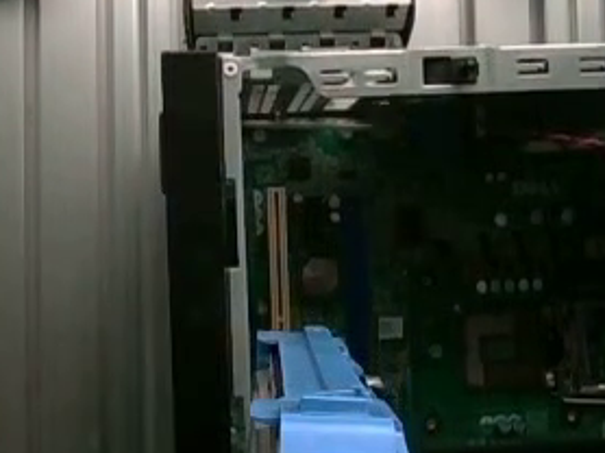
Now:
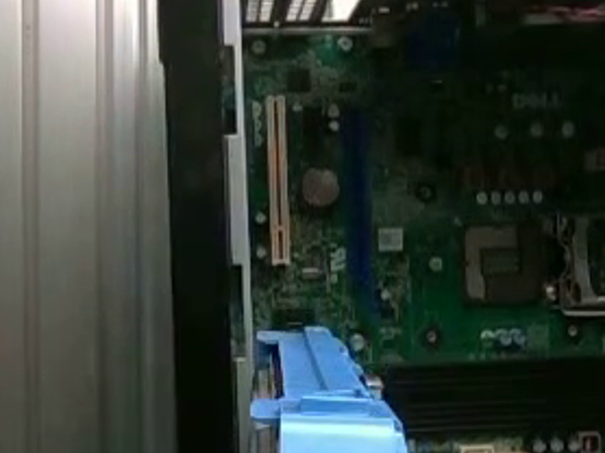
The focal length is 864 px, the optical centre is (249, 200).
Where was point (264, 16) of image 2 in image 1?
[265, 109]
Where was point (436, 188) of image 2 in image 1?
[436, 276]
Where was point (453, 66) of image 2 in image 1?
[453, 154]
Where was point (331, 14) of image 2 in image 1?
[332, 104]
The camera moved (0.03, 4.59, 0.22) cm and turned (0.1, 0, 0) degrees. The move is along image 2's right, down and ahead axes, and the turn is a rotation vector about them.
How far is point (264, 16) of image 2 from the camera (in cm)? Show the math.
Same point in image 1: (265, 109)
Lens distortion: small
With the camera's turn undone = (265, 109) rotated by (-0.1, 0, 0) degrees = (265, 111)
Shift in y = 111 − 16 = 95 px
Pixels from centre = 111 − 200 = -89 px
Depth = (focal length × move down − pixels from centre × move ahead) / shift = (864 × 4.59 − (-89) × 0.22) / 95 = (3965.76 − (-19.58)) / 95 = 3985.34 / 95 = 42.0 cm
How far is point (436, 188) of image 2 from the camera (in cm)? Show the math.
Same point in image 1: (436, 276)
Lens distortion: small
With the camera's turn undone = (436, 276) rotated by (-0.1, 0, 0) degrees = (436, 278)
Shift in y = 278 − 188 = 90 px
Pixels from centre = 278 − 200 = 78 px
Depth = (focal length × move down − pixels from centre × move ahead) / shift = (864 × 4.59 − 78 × 0.22) / 90 = (3965.76 − 17.16) / 90 = 3948.6 / 90 = 43.9 cm
